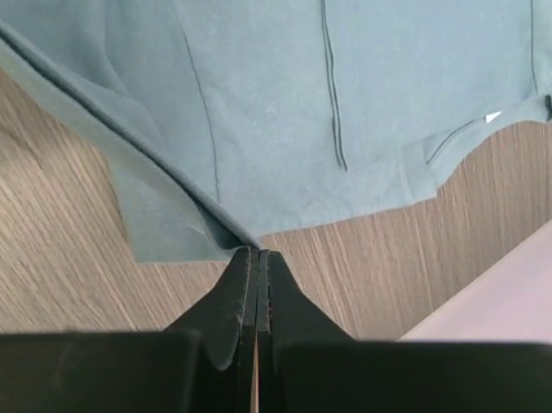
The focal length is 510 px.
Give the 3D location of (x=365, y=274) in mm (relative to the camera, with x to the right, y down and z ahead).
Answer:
(69, 52, 394)

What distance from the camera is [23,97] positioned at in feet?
0.758

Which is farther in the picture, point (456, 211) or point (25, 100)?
point (456, 211)

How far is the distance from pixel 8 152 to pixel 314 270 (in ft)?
0.699

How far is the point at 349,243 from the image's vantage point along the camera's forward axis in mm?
375

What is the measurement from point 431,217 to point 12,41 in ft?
1.063

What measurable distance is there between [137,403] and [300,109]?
29.2 cm

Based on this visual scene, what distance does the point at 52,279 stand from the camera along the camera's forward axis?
265 millimetres

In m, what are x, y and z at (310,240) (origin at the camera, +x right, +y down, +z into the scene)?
(0.024, 0.024, 0.354)

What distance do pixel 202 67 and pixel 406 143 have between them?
0.549 feet

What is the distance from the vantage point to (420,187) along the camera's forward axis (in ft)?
1.283

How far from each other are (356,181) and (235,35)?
5.35 inches

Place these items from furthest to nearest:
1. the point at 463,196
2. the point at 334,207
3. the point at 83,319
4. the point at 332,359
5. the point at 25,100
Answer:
the point at 463,196 > the point at 334,207 > the point at 83,319 > the point at 25,100 > the point at 332,359

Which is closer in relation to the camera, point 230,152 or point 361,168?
point 230,152

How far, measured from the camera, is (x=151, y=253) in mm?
289

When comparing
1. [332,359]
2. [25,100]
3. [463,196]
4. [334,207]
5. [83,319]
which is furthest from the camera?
[463,196]

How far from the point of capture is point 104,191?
26.5 centimetres

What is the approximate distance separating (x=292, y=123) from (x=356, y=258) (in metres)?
0.125

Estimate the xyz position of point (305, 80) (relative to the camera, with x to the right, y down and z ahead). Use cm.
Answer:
(1.8, -7.7, 30.9)

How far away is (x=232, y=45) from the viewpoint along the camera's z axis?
0.277 meters

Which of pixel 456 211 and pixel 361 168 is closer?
pixel 361 168

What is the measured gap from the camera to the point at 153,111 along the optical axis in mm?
266

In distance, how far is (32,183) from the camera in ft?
0.805
